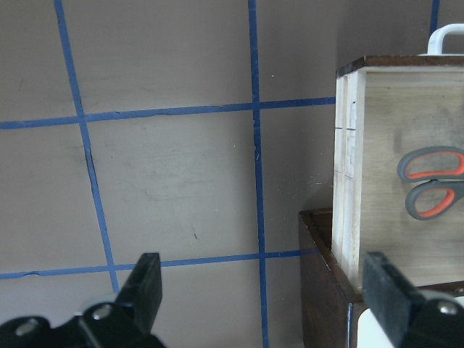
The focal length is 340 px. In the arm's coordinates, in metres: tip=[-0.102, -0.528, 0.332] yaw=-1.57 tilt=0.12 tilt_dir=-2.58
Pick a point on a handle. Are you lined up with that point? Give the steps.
Handle: pixel (411, 177)
Spot straight below the gripper: (236, 131)
Error right in the picture ≈ 0.194 m
Error up in the picture ≈ -0.039 m
Picture right, in the arm's axes = (cos(yaw), sin(yaw)) = (cos(-1.57), sin(-1.57)) = (0.001, -1.000)
Picture up, in the arm's axes = (-sin(yaw), cos(yaw)) = (1.000, 0.001)
Move = error right * picture right + error up * picture up = 0.194 * (0.001, -1.000) + (-0.039) * (1.000, 0.001) = (-0.039, -0.194) m
Target = tip + move = (-0.102, -0.528) + (-0.039, -0.194) = (-0.141, -0.722) m
Distance to move = sqrt((-0.039)^2 + (-0.194)^2) = 0.198 m
Lined up (within 0.02 m)? 0.198 >= 0.02, so no
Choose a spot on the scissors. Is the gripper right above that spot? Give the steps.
Scissors: pixel (452, 188)
Spot straight below the gripper: (236, 131)
Error right in the picture ≈ 0.243 m
Error up in the picture ≈ -0.053 m
Picture right, in the arm's axes = (cos(yaw), sin(yaw)) = (cos(-1.57), sin(-1.57)) = (0.001, -1.000)
Picture up, in the arm's axes = (-sin(yaw), cos(yaw)) = (1.000, 0.001)
Move = error right * picture right + error up * picture up = 0.243 * (0.001, -1.000) + (-0.053) * (1.000, 0.001) = (-0.053, -0.243) m
Target = tip + move = (-0.102, -0.528) + (-0.053, -0.243) = (-0.155, -0.771) m
Distance to move = sqrt((-0.053)^2 + (-0.243)^2) = 0.249 m
Lined up (within 0.02 m)? 0.249 >= 0.02, so no
